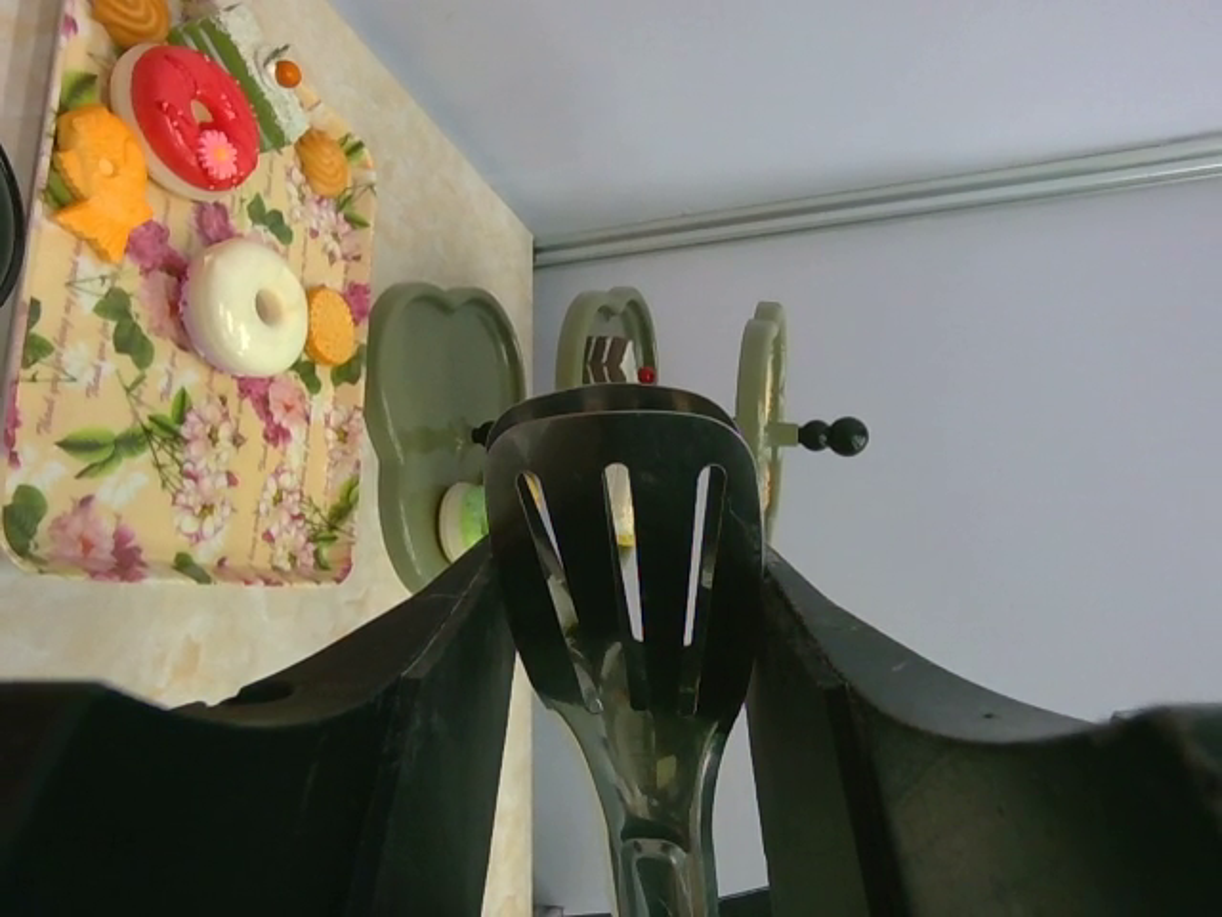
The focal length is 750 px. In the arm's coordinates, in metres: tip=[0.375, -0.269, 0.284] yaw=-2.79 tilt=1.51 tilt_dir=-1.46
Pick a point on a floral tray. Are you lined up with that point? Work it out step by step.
Floral tray: at (159, 467)
Where the gripper would land if lowered straight down: left of the image
Offset right in the image ≈ 0.105 m
Offset up in the image ≈ 0.098 m
Image right, in the arm's axes = (cos(yaw), sin(yaw)) = (cos(-2.79), sin(-2.79)) = (-0.939, -0.344)
Image up, in the arm's axes = (-sin(yaw), cos(yaw)) = (0.344, -0.939)
Move = offset right × image right + offset up × image up = 0.105 × (-0.939, -0.344) + 0.098 × (0.344, -0.939) = (-0.065, -0.128) m
New position = tip + move = (0.375, -0.269) + (-0.065, -0.128) = (0.310, -0.397) m
Length of the move = √((-0.065)² + (-0.128)²) = 0.144 m
Lined up (within 0.02 m)? 0.144 ≥ 0.02, so no
